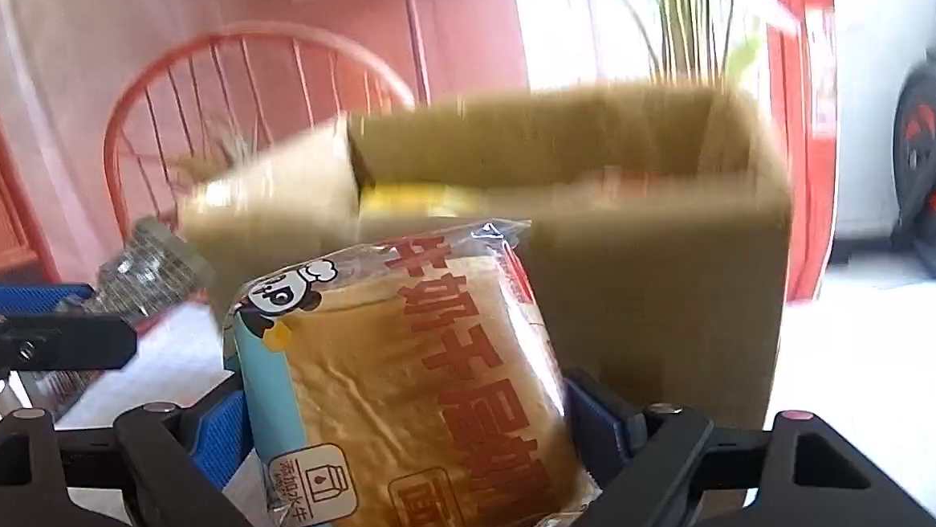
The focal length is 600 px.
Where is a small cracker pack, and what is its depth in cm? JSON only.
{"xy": [404, 386], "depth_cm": 12.0}
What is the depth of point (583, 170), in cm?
40.0
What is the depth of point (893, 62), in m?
1.171
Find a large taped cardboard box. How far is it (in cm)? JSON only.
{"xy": [662, 285], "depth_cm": 20.8}
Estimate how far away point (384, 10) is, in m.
0.582
